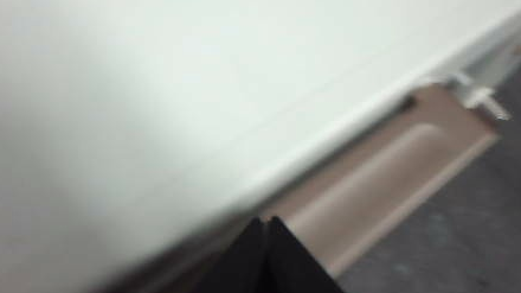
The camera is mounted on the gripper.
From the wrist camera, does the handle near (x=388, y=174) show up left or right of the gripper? right
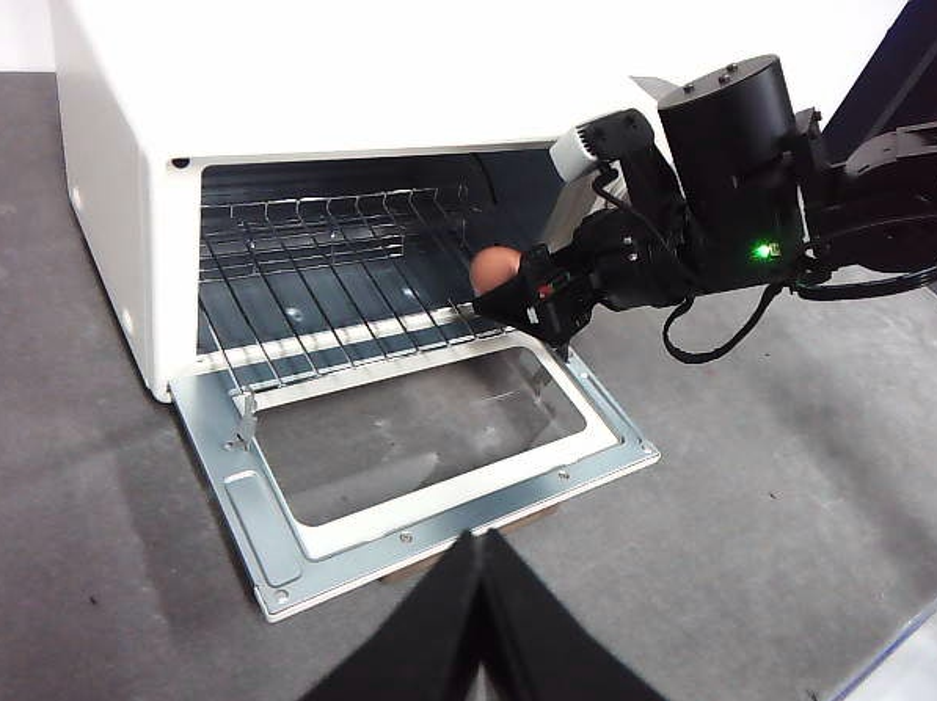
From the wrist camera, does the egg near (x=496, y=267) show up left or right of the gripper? right
